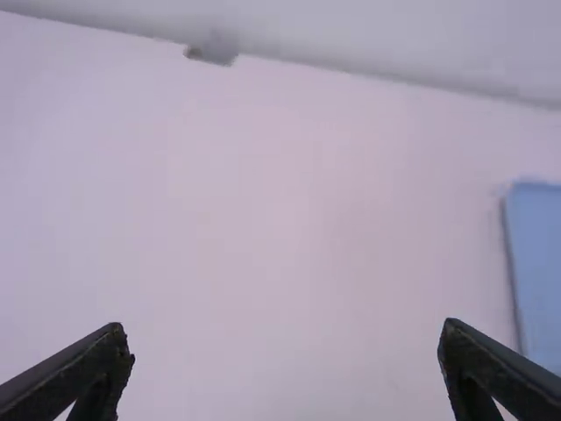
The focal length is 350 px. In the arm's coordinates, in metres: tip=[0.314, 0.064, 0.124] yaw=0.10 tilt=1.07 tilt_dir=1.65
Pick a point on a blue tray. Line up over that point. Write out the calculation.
Blue tray: at (539, 264)
Going straight down, the gripper lands at: (277, 408)
Gap right in the picture ~ 0.224 m
Gap up in the picture ~ 0.108 m
Picture right, in the arm's axes = (cos(yaw), sin(yaw)) = (cos(0.10), sin(0.10)) = (0.995, 0.100)
Picture up, in the arm's axes = (-sin(yaw), cos(yaw)) = (-0.100, 0.995)
Move = gap right * picture right + gap up * picture up = 0.224 * (0.995, 0.100) + 0.108 * (-0.100, 0.995) = (0.212, 0.130) m
New position = tip + move = (0.314, 0.064) + (0.212, 0.130) = (0.526, 0.194) m
Distance to move = sqrt(0.212**2 + 0.130**2) = 0.249 m
Already lined up (within 0.02 m)? 0.249 >= 0.02, so no
